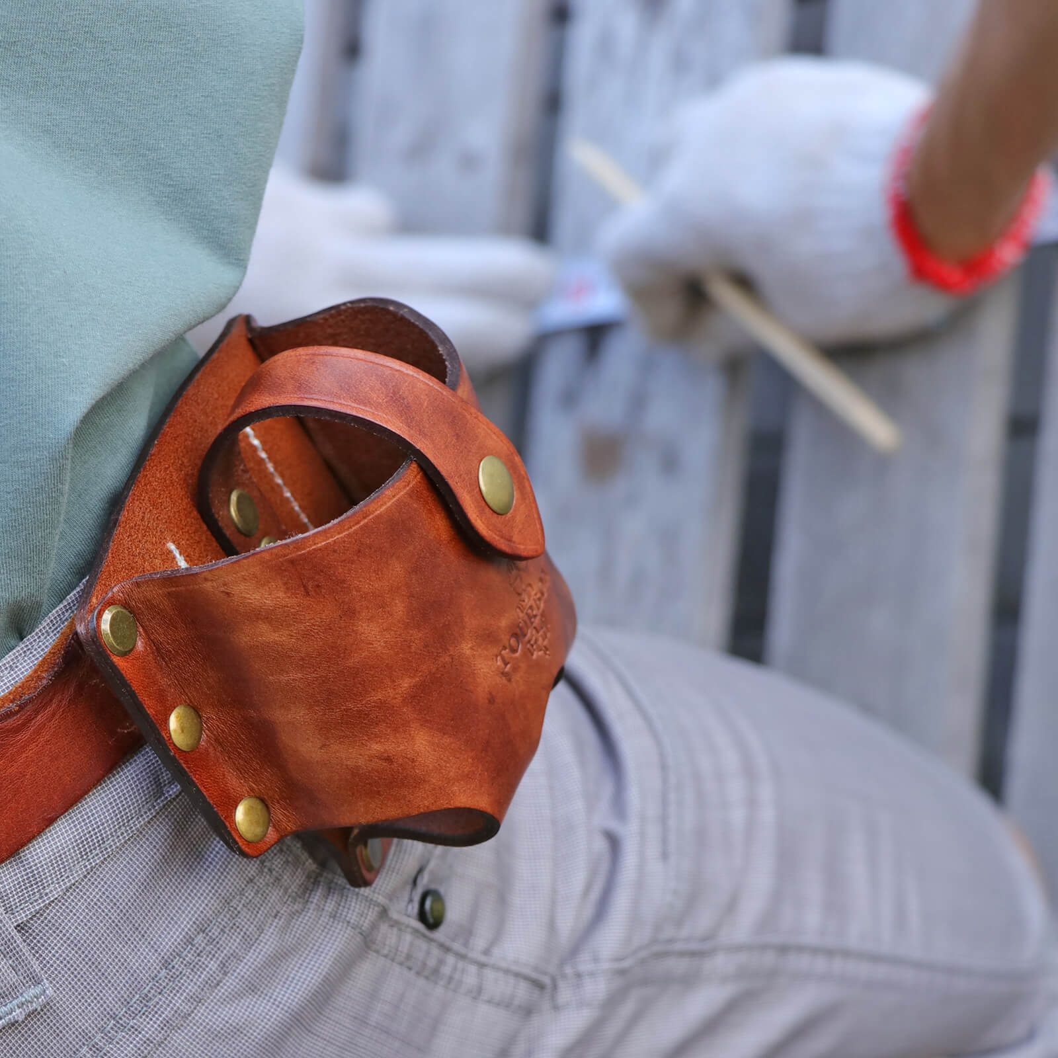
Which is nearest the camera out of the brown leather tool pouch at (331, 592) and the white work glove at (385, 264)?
The brown leather tool pouch sits closer.

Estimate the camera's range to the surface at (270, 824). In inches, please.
Close to 14 inches.

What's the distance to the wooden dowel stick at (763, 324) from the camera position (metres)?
I'd say 0.66 metres.

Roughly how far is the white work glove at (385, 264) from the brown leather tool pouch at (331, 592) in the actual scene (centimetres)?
Approximately 43 centimetres.

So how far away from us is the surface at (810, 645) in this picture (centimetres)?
68 centimetres from the camera.

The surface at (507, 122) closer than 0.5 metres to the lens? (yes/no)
no

